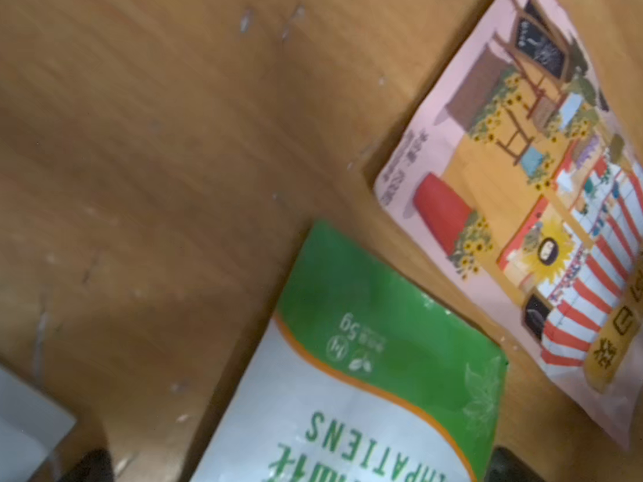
Query: Suppose the image is mirrored so that its left and right trade places. Is the cartoon shop packet at column 551, row 231 then on the right or left side? Format: JSON
Result: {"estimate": "left"}
Query: After a horizontal flip of this frame, like a selfie preview, where would the cartoon shop packet at column 551, row 231 appear: right or left? Format: JSON
Result: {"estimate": "left"}
